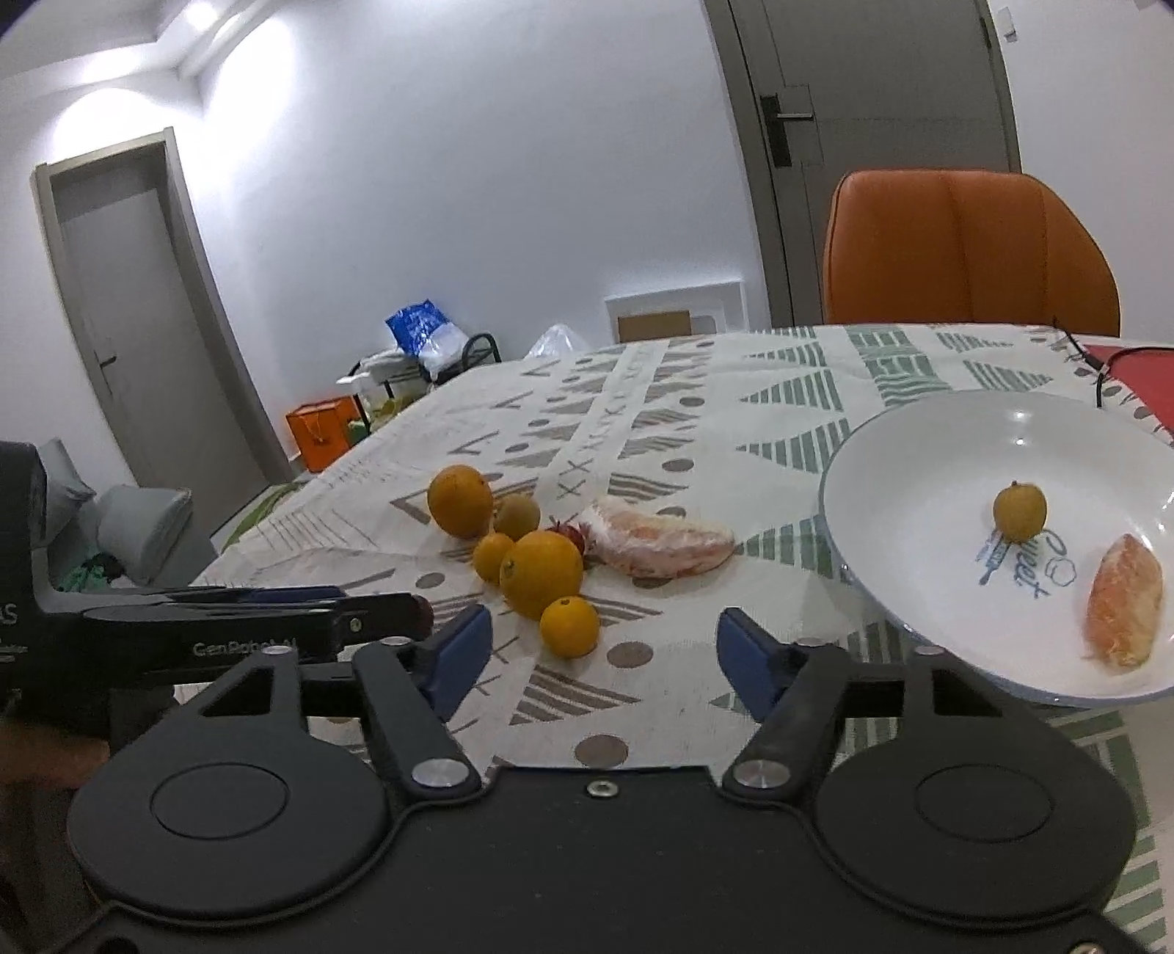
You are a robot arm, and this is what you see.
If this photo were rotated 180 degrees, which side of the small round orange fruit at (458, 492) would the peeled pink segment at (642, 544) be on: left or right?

left

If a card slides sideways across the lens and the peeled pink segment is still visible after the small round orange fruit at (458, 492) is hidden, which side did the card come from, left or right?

left

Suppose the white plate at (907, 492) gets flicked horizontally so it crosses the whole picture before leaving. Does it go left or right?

left

